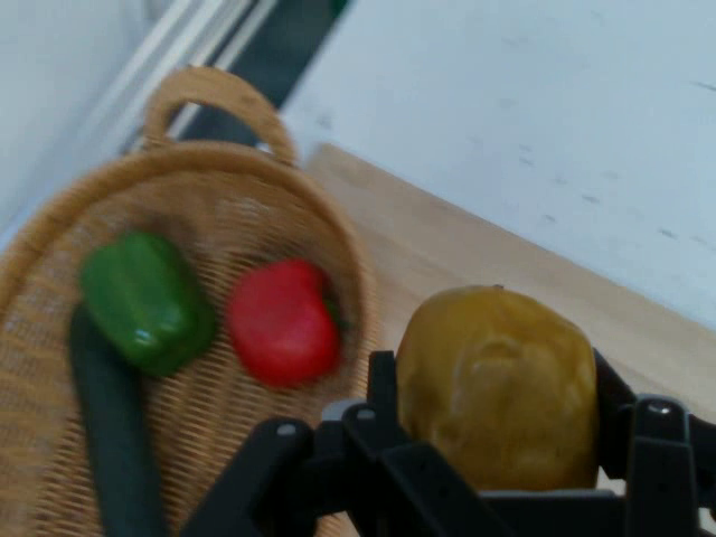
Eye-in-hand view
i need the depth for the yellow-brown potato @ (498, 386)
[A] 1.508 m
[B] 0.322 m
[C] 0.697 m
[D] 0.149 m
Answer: [D] 0.149 m
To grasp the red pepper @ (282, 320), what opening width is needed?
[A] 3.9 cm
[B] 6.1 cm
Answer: [B] 6.1 cm
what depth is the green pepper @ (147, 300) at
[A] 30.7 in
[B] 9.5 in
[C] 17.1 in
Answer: [C] 17.1 in
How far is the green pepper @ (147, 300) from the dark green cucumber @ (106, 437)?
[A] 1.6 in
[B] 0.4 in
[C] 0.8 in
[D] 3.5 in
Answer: [D] 3.5 in
